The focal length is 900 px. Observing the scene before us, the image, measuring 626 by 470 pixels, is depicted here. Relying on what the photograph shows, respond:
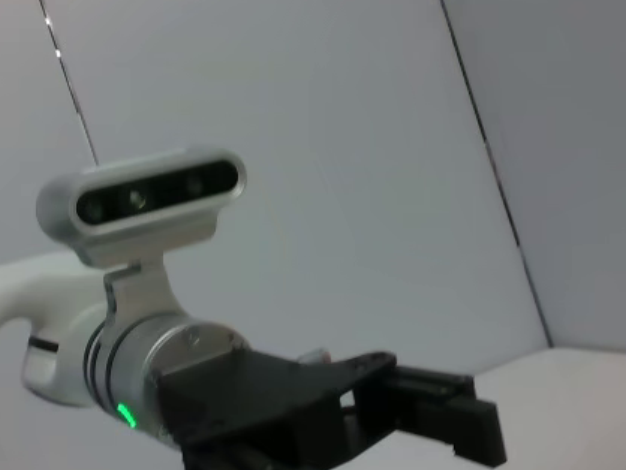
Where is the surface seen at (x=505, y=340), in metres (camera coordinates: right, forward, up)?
(0.205, 0.987, -0.113)

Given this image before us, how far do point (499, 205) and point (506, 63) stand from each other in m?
0.163

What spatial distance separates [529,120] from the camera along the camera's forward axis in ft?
2.937

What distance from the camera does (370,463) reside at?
794 millimetres

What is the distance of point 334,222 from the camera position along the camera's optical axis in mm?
931

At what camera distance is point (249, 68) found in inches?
35.62

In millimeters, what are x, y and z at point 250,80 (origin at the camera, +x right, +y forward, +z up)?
(-62, 905, 156)

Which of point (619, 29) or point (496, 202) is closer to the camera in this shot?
point (619, 29)

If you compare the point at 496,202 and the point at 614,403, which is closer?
the point at 614,403

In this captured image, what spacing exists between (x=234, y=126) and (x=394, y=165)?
0.574 ft

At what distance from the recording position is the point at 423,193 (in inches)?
37.80

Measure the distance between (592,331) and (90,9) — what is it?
584mm

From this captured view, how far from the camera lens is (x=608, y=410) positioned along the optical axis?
737 mm

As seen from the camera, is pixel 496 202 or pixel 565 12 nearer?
pixel 565 12

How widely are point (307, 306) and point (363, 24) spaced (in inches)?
11.68

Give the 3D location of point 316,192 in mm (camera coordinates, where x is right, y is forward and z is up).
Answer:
(4, 925, 44)

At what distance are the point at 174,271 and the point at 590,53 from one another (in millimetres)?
428

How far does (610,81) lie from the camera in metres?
0.776

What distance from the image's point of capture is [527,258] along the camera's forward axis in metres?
0.981

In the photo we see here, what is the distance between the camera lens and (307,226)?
0.922 m

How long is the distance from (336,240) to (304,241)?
0.111 feet
